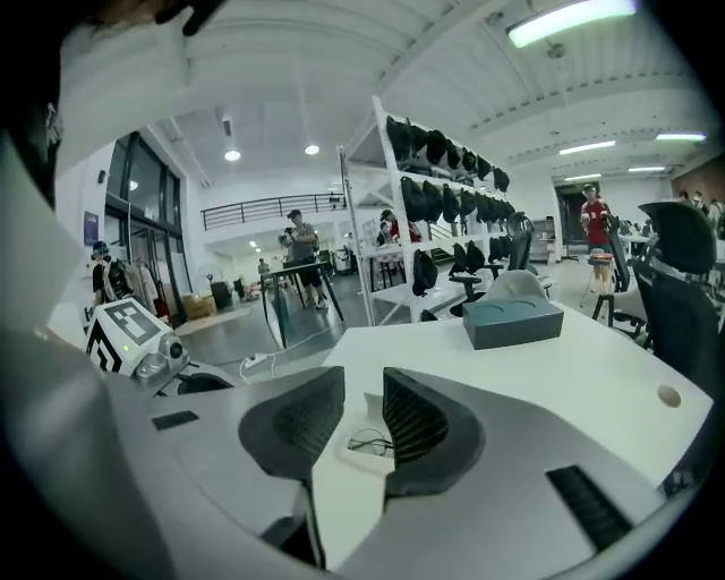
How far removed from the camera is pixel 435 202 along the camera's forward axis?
934 millimetres

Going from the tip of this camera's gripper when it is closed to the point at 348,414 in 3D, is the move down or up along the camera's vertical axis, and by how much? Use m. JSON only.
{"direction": "down", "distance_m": 0.190}

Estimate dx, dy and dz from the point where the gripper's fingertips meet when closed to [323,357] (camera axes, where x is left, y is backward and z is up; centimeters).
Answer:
(32.9, -123.4, -54.6)

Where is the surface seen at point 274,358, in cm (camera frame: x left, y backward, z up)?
(81.8, -140.3, -67.4)

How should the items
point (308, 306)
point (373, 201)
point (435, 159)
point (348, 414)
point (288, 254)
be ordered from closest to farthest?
point (348, 414) < point (435, 159) < point (373, 201) < point (288, 254) < point (308, 306)

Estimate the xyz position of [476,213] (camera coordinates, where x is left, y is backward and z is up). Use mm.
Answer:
(-1056, -1382, 674)

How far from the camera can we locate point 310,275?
2799mm

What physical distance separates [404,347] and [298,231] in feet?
8.759

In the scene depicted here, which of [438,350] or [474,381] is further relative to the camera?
[438,350]

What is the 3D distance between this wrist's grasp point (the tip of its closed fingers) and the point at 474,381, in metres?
0.320

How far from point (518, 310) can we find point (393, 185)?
85.2cm

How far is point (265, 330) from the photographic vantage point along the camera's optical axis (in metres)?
2.160

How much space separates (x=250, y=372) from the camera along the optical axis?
3.964 ft

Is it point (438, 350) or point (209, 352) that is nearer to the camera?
point (438, 350)

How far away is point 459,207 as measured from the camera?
1102 millimetres

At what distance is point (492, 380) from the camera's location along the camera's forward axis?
269 mm

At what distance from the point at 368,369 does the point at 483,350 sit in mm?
290

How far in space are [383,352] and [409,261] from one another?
613 mm

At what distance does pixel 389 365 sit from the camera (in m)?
0.404

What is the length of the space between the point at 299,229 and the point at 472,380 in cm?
289.5

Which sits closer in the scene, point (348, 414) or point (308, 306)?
point (348, 414)

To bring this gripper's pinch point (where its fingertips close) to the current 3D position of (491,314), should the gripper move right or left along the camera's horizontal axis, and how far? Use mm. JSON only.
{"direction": "right", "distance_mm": 340}

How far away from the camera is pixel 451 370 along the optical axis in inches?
13.00

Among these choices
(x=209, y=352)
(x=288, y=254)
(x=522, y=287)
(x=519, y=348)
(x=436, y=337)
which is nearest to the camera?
(x=519, y=348)

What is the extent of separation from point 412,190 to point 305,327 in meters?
1.882

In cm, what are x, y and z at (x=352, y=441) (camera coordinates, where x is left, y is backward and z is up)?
(1.8, -22.0, -25.2)

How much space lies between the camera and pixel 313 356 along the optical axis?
53.88 inches
